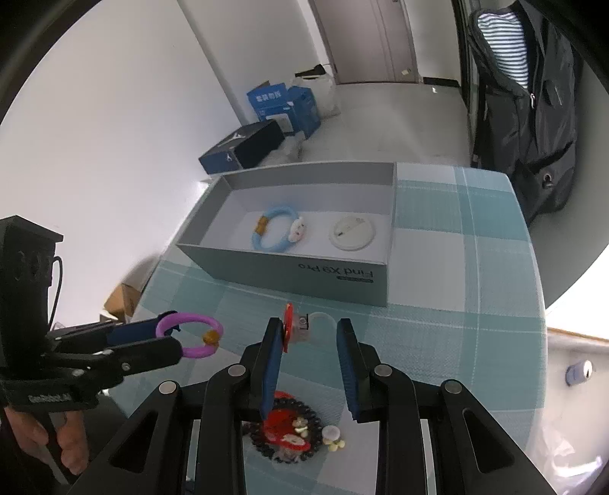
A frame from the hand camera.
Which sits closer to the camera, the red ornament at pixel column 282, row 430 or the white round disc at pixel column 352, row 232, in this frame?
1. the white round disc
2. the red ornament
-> 2
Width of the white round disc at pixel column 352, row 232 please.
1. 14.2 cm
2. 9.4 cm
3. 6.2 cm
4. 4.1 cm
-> 4
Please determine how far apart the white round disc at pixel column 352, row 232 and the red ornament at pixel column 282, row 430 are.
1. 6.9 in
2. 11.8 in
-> 1
